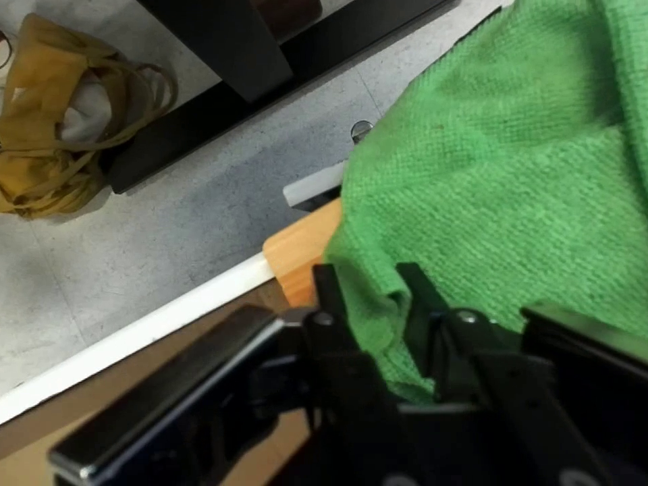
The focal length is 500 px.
Range to the spot at (234, 129)?
A. 76 cm
B. 35 cm
Answer:
A. 76 cm
What's the distance from my viewpoint to the spot at (445, 83)?
A. 19 cm
B. 9 cm
Answer:
A. 19 cm
Taking depth into account, what's the distance between the spot at (312, 187) and the spot at (445, 83)?
A. 7 cm
B. 10 cm
Answer:
A. 7 cm
Of the spot at (428, 104) and the spot at (291, 318), which sits deeper in the scene?
A. the spot at (291, 318)
B. the spot at (428, 104)
Answer:
B. the spot at (428, 104)
Let me know the depth of the spot at (312, 187).
A. 33 cm
B. 13 cm
C. 21 cm
Answer:
C. 21 cm
Which one is farther, camera-wise: the spot at (317, 233) or the spot at (384, 79)?
A. the spot at (384, 79)
B. the spot at (317, 233)
Answer:
A. the spot at (384, 79)
Using depth, how far is the spot at (428, 104) from the spot at (291, 318)?
A. 6 cm
B. 11 cm
Answer:
B. 11 cm
